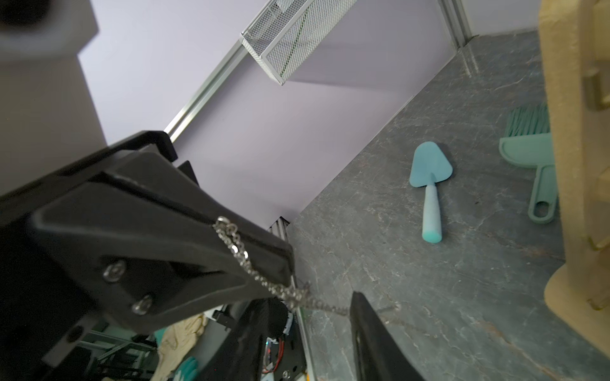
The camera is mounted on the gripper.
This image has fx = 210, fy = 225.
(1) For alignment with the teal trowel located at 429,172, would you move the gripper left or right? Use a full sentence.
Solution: To line up with the teal trowel located at 429,172, the gripper must shift right.
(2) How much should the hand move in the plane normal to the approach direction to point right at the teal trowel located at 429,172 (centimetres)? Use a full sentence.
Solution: The gripper should go 22.6 centimetres to the right and 7.0 centimetres down.
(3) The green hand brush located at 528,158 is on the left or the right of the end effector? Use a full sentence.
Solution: Relative to the gripper, the green hand brush located at 528,158 is on the right.
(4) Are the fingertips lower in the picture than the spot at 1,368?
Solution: No.
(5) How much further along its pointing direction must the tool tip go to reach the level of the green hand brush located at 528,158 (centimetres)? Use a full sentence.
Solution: Counting only the direction the gripper points, the green hand brush located at 528,158 is ahead of the jaw tips by 22.5 centimetres.
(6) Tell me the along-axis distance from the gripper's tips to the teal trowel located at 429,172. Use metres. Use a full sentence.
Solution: The fingertips would draw level with the teal trowel located at 429,172 after a forward move of 0.306 metres.
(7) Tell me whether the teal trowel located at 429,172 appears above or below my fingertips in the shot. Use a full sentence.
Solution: In the shot, the teal trowel located at 429,172 is above the fingertips.
